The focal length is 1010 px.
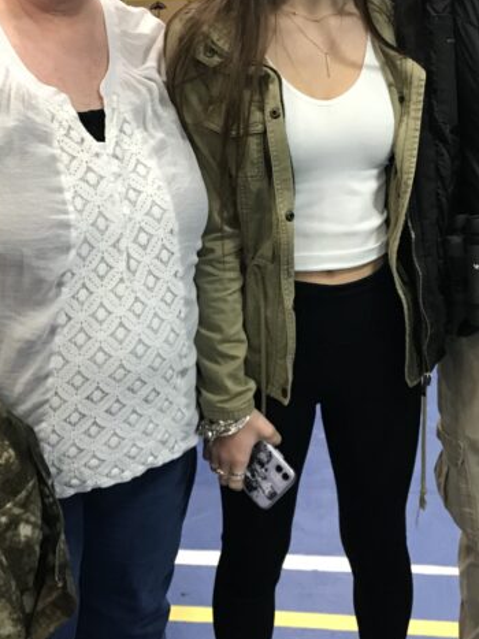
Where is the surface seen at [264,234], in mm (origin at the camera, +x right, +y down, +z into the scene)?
(40, -134, 1585)

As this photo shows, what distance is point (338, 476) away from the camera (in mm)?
1850

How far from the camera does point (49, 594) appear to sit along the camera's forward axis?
1.46 metres

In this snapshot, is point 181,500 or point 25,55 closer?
point 25,55

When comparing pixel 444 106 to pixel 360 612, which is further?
pixel 360 612

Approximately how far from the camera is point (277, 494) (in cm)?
167

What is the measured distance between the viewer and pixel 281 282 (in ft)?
5.26

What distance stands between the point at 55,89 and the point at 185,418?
538mm

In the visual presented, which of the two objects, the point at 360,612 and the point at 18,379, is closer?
the point at 18,379

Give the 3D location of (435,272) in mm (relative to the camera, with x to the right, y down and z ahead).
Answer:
(326, -78, 1673)

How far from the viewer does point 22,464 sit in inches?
55.0

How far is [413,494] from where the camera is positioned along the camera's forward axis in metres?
3.11

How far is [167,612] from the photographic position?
1798 millimetres

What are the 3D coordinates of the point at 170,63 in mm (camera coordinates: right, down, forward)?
(-105, -390, 1519)

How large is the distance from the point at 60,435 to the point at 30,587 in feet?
0.68

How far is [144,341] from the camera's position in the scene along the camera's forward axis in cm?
147

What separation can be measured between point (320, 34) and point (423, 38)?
0.17 meters

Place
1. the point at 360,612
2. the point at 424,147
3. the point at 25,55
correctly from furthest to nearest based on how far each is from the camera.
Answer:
the point at 360,612
the point at 424,147
the point at 25,55

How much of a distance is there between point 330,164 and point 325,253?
0.47ft

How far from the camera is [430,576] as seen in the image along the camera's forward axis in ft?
8.84

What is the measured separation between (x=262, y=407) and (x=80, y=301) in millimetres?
438

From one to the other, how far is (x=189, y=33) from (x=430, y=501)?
6.23ft

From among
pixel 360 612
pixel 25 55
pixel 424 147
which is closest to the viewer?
pixel 25 55
